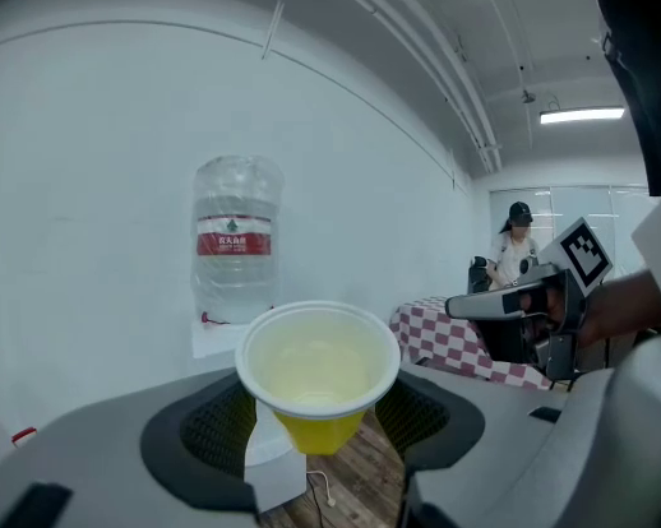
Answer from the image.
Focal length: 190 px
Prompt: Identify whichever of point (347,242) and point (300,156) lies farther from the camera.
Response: point (347,242)

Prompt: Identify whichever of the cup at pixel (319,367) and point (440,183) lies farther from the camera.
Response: point (440,183)

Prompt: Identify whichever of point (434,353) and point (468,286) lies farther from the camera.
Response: point (468,286)

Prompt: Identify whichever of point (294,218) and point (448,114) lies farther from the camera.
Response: point (448,114)

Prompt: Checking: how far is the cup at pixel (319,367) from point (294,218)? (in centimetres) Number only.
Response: 71.2

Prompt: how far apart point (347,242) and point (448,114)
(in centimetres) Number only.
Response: 236.0

